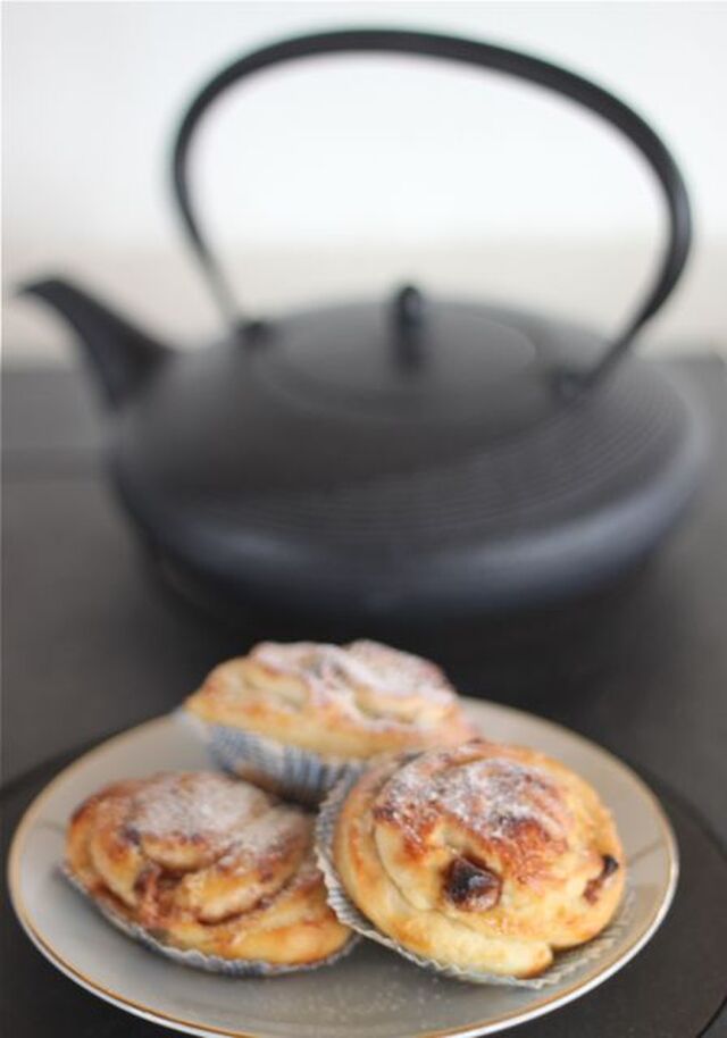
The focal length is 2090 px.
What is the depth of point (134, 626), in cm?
66.8
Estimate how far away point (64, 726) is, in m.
0.610
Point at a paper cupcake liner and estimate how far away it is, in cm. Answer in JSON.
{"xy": [439, 968], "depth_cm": 48.5}
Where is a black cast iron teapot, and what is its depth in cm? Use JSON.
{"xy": [395, 420], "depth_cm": 63.7}
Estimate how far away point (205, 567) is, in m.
0.633
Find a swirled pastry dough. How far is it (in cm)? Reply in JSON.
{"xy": [479, 856], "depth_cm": 48.8}
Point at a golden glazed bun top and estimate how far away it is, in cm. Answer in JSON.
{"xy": [334, 697], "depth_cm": 54.1}
